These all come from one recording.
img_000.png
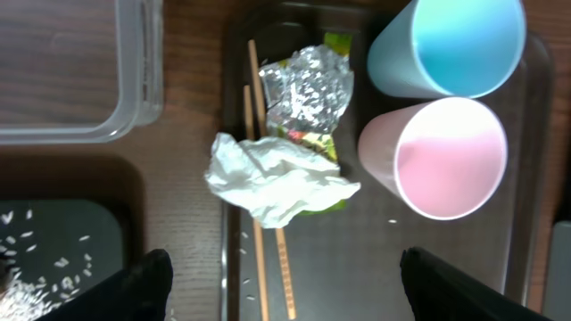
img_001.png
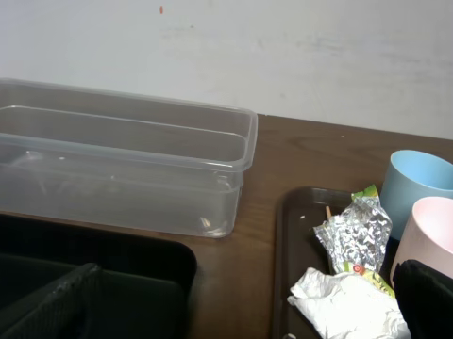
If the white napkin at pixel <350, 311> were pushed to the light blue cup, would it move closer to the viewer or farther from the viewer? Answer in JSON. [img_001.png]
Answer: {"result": "farther"}
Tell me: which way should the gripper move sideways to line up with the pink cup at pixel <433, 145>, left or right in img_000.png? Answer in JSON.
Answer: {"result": "right"}
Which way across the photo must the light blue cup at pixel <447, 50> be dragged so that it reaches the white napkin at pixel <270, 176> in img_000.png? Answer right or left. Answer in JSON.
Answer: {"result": "left"}
